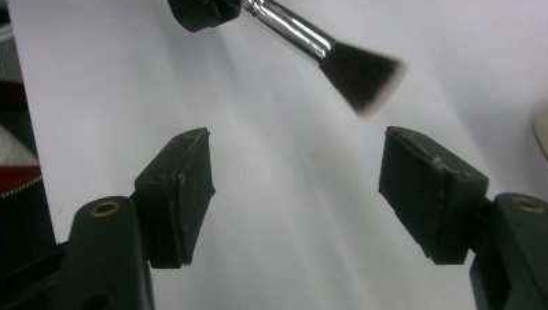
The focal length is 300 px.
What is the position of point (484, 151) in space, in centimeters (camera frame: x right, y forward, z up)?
(12.5, 17.6, 0.2)

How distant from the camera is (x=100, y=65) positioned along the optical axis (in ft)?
0.703

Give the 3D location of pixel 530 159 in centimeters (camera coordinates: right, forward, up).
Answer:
(15.0, 17.3, -0.3)

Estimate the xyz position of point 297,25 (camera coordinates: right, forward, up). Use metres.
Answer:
(0.010, 0.126, 0.055)

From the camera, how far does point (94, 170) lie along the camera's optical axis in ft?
0.631

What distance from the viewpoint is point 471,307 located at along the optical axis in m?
0.154

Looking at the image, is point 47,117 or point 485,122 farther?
point 47,117

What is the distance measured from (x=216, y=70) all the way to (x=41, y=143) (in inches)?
5.01

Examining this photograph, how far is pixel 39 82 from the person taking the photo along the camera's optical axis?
0.214m

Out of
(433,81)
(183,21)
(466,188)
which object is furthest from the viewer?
(433,81)

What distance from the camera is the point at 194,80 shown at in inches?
8.06

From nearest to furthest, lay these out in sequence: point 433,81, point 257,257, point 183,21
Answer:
point 183,21, point 257,257, point 433,81

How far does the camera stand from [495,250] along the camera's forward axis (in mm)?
66

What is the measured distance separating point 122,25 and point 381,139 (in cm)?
20.2

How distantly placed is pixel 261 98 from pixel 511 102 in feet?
0.513

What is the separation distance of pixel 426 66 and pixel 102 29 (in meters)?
0.232

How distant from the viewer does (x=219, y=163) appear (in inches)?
7.36

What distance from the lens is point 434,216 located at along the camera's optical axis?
77 mm

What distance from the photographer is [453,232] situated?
0.249 feet

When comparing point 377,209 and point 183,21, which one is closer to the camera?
point 183,21

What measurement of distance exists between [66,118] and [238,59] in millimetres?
125

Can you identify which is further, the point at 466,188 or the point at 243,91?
the point at 243,91

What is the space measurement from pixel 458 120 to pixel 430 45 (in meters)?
0.054
